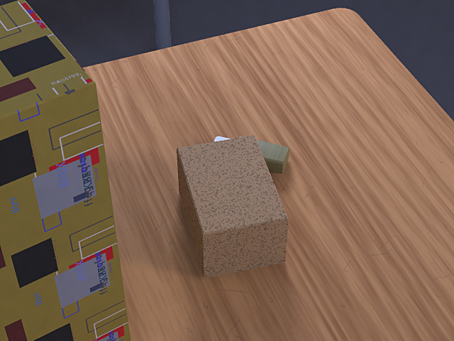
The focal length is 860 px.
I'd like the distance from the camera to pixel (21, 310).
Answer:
398 millimeters.
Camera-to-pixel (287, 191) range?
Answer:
567 millimeters.
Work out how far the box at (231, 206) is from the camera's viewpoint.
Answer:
501 millimeters.
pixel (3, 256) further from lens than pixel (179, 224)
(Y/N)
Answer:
N.
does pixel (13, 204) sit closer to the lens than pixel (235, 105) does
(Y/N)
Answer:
Y.
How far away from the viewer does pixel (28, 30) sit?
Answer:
364 millimeters.
